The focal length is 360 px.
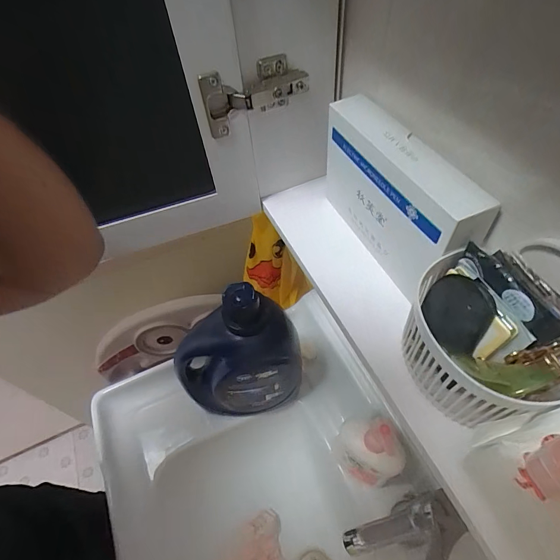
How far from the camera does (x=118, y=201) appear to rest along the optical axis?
594 millimetres

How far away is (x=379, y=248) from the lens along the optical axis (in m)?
0.363

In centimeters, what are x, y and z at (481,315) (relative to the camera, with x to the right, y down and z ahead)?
(14.0, 2.5, 24.7)

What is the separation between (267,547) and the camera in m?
0.605

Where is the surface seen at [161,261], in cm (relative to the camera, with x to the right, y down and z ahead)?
(-27.8, -4.4, 83.9)

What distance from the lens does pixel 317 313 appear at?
0.678m

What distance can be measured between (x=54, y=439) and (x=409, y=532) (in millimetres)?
1342

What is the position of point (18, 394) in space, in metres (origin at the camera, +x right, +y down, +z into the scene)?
(-0.697, 0.304, 0.947)

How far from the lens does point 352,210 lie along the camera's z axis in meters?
0.384

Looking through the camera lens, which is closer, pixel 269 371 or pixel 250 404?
pixel 269 371

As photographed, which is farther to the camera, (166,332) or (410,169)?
(166,332)

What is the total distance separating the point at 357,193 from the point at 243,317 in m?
0.198

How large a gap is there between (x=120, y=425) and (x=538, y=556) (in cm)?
60.3

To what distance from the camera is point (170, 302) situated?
2.393 ft

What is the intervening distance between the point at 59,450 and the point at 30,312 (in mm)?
746

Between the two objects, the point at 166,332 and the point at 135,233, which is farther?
the point at 166,332

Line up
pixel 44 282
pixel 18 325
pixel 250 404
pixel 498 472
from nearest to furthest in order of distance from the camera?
pixel 498 472, pixel 44 282, pixel 250 404, pixel 18 325

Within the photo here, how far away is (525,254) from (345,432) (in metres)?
0.353

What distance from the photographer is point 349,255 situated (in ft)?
1.699

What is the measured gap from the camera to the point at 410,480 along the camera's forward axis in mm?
555

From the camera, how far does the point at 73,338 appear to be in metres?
0.915

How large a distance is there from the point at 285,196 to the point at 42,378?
2.889 feet

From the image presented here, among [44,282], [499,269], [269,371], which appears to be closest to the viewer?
[499,269]
